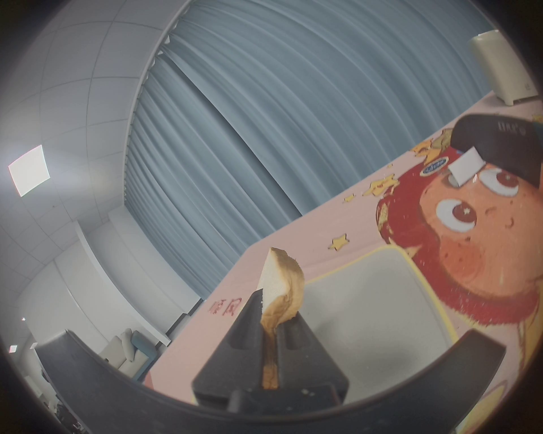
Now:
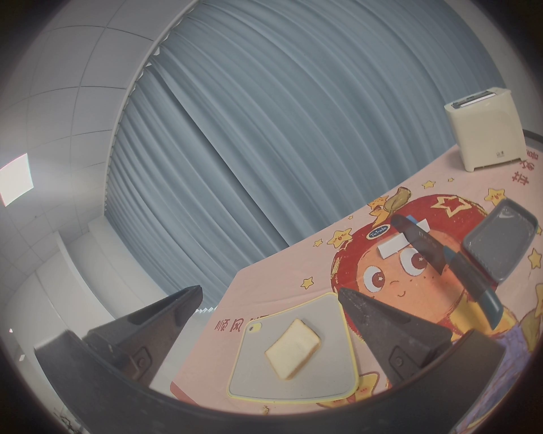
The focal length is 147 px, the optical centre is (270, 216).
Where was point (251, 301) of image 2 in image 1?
[256, 277]
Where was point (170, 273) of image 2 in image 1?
[187, 260]
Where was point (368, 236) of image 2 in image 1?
[422, 173]
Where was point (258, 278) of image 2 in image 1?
[269, 250]
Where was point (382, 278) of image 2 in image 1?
[469, 210]
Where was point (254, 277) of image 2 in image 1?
[264, 249]
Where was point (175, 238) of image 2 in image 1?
[190, 222]
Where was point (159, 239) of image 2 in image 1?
[176, 224]
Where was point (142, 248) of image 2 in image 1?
[160, 235]
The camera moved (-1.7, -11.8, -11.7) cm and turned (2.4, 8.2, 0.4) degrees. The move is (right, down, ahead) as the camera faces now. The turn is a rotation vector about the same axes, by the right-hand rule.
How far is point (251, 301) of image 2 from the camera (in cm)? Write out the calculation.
Same point in image 1: (256, 277)
Lens distortion: too large to triangulate
Depth ≈ 42.7 cm
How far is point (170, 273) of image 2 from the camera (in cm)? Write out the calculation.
Same point in image 1: (187, 260)
Lens distortion: too large to triangulate
Depth ≈ 200.5 cm
